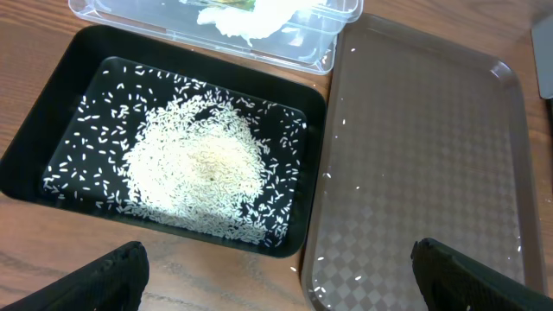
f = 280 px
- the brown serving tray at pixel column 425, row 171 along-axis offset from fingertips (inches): 9.7
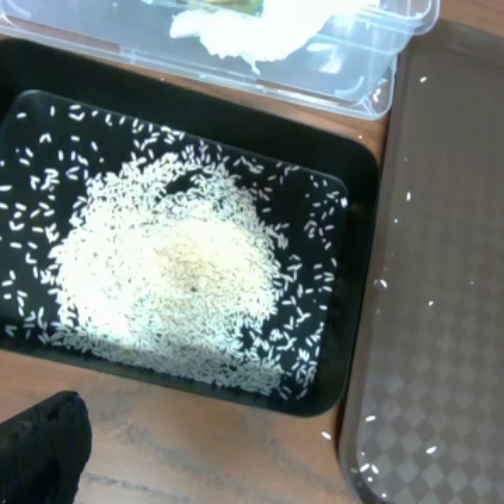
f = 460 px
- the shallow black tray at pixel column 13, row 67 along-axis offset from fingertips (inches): 9.9
